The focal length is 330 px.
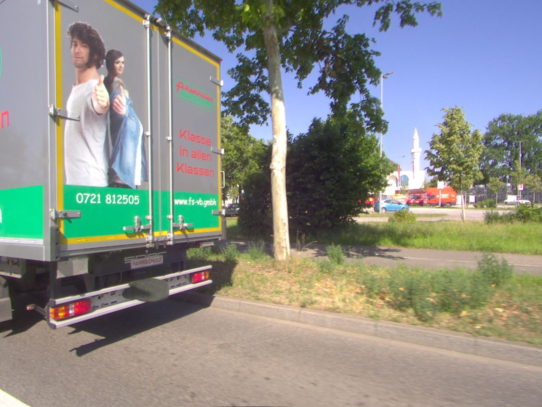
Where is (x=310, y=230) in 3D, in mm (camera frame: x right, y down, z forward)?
(1612, 1073, 13850)

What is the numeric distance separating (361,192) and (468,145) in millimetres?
8475

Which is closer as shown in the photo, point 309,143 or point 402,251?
point 402,251

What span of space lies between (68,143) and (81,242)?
0.84 meters

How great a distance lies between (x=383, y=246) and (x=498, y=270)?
5.89 metres

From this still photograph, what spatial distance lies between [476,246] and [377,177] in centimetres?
460

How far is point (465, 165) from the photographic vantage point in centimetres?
1803

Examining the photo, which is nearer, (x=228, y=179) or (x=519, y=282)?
(x=228, y=179)

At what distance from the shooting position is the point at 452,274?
6.37m

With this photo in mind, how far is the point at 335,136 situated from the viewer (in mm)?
13311

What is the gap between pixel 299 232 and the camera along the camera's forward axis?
13633 millimetres

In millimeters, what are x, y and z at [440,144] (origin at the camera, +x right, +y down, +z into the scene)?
(9432, -3138, 19355)

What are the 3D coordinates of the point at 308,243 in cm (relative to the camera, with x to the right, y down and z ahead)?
(143, 149, 1310)

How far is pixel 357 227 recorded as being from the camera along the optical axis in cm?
1539

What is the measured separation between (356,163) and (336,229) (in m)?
3.20

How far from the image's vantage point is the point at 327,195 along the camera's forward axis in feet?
44.1

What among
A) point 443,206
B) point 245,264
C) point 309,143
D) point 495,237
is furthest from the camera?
point 443,206

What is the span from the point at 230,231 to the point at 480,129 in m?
18.0

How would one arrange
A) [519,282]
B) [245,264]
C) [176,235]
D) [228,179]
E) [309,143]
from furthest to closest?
1. [309,143]
2. [245,264]
3. [519,282]
4. [228,179]
5. [176,235]

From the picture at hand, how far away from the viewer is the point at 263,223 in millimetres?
15030

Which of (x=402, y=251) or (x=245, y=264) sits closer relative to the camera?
(x=245, y=264)

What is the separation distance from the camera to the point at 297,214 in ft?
46.2

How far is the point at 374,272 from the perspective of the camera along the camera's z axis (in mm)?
7280
